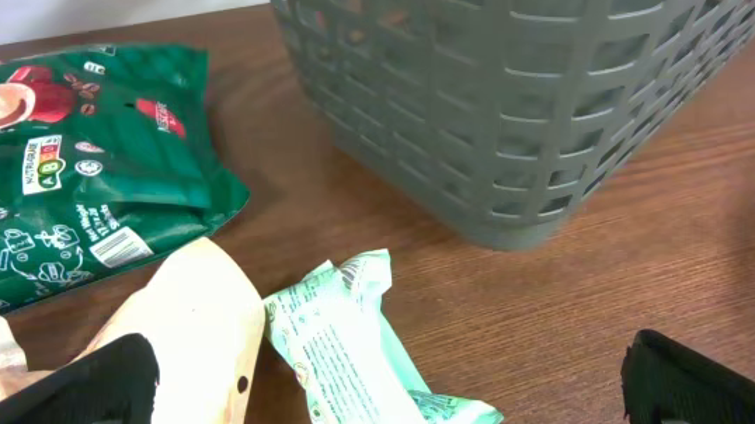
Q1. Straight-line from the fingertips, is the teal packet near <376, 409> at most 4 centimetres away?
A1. nope

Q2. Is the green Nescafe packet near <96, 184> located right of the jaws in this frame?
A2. nope

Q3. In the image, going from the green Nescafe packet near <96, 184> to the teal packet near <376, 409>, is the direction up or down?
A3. down

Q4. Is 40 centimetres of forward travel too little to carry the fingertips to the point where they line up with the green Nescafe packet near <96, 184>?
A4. nope

